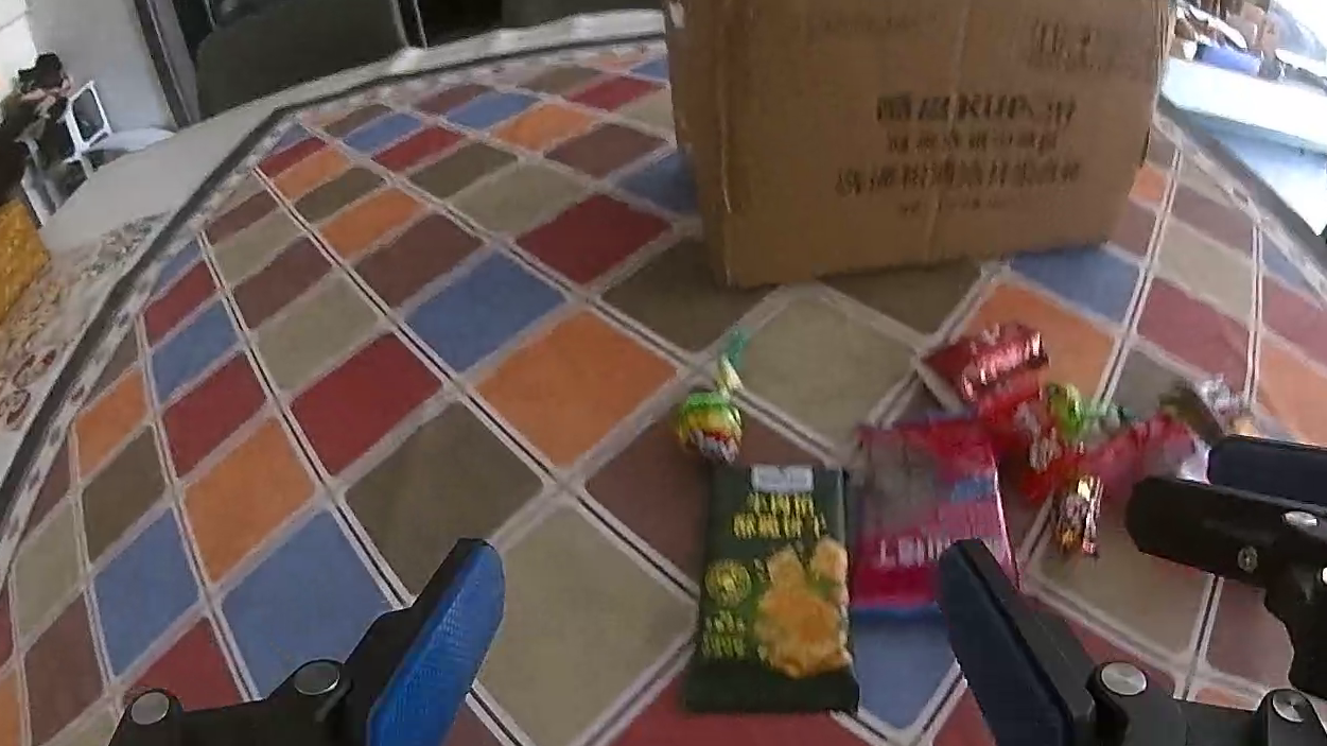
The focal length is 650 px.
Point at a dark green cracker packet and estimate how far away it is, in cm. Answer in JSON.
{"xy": [770, 592], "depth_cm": 19.3}
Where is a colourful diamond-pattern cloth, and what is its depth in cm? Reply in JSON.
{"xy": [440, 315], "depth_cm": 30.9}
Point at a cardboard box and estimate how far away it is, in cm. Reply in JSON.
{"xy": [883, 94], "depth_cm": 23.6}
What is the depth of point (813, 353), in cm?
27.8
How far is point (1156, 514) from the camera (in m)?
0.119
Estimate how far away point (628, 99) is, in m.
0.483
